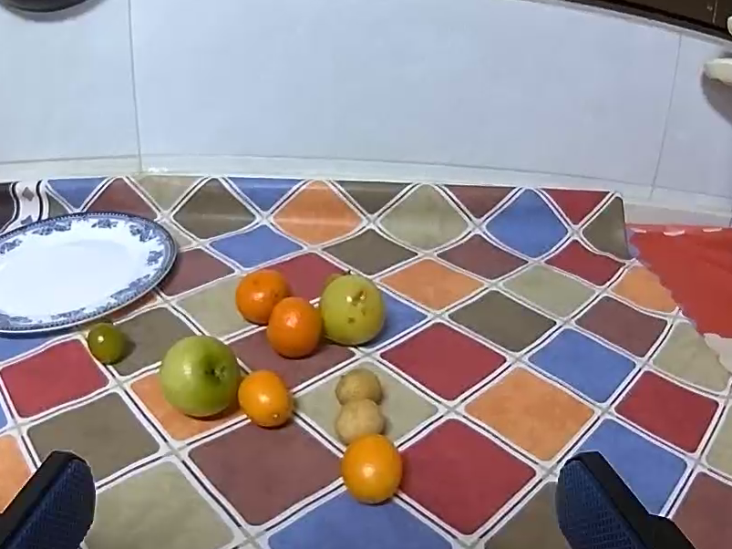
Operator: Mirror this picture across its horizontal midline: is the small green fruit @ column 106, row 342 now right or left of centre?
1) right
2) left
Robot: 2
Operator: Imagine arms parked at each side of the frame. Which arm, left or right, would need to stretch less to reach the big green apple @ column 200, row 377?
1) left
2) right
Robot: 1
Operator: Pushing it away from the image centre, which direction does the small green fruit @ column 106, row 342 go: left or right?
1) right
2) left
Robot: 2
